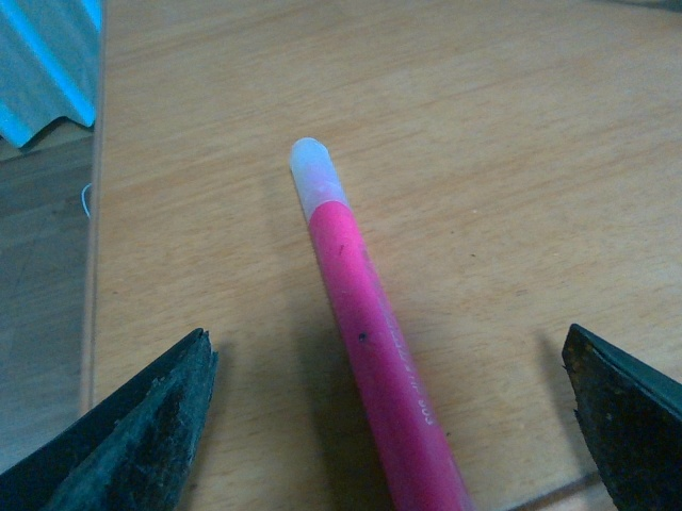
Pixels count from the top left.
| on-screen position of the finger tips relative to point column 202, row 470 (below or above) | above |
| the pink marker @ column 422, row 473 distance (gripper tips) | 2.8 cm |
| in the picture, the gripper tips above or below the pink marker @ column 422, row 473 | above |
